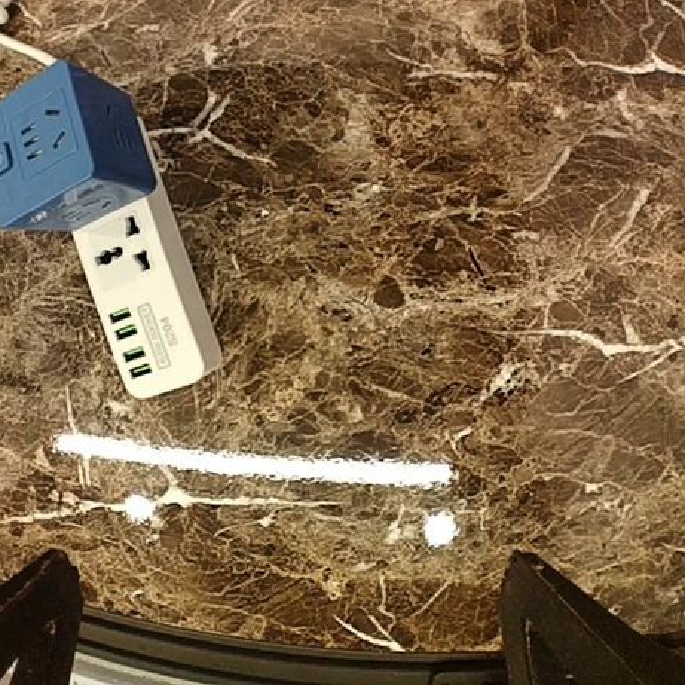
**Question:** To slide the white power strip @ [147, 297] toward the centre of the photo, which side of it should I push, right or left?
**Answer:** left

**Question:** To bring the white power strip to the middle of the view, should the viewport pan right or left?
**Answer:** left

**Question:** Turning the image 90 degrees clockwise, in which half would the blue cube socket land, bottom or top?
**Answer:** top

